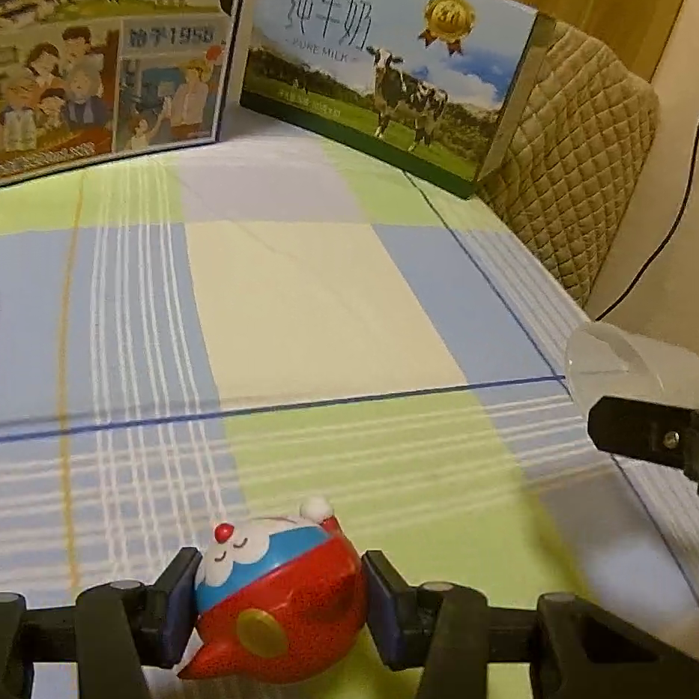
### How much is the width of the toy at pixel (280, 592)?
4.0 cm

